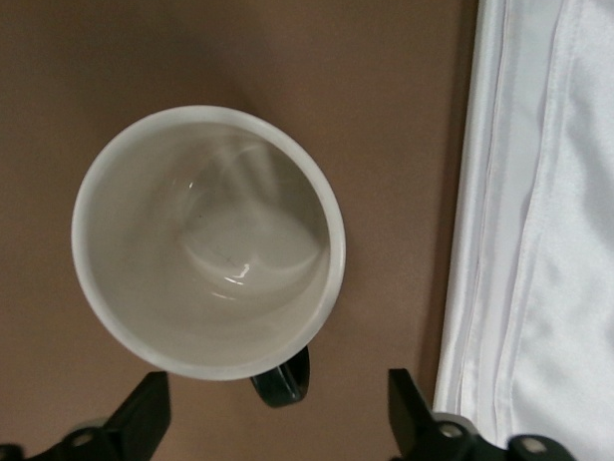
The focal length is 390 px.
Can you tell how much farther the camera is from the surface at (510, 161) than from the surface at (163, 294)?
26 millimetres
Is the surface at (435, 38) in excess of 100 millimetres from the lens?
yes
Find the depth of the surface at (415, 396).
124 millimetres
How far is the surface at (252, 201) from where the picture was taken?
203 millimetres
